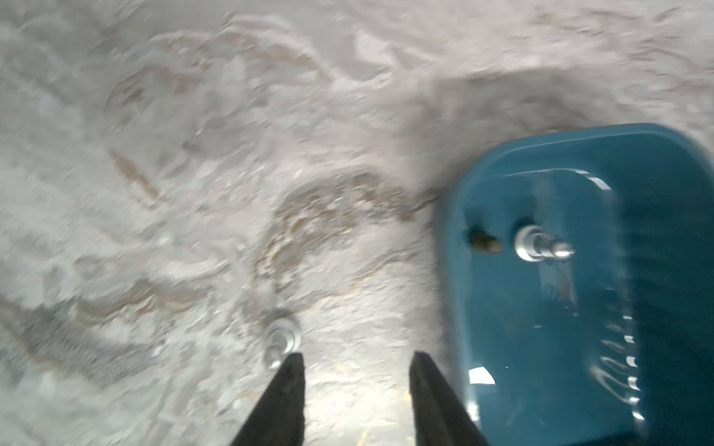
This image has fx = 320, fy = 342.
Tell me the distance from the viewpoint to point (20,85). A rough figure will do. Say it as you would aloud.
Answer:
Two hundred nine millimetres.
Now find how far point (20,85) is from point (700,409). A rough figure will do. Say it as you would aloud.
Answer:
Four hundred eighty-one millimetres.
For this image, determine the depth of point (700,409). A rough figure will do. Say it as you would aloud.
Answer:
Two hundred eight millimetres.
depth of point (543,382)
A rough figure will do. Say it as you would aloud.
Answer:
Two hundred forty millimetres.
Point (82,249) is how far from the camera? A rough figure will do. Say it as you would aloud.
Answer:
Two hundred seventeen millimetres.
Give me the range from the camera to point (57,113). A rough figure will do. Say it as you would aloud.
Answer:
Two hundred eleven millimetres.
